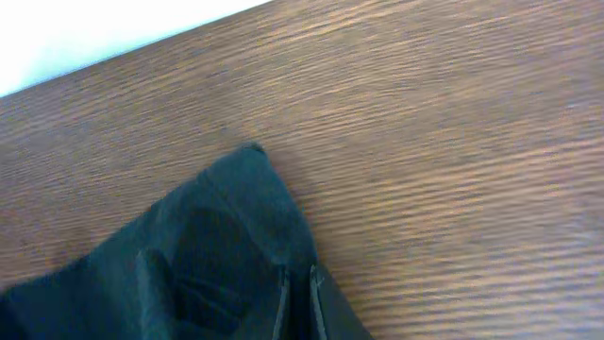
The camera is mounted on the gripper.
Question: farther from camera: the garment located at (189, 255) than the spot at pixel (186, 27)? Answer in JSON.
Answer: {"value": false}

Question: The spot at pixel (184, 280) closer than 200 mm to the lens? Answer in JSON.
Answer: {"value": true}

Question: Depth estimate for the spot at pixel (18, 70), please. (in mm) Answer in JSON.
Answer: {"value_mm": 166}

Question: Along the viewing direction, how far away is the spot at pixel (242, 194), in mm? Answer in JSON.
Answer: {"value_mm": 111}

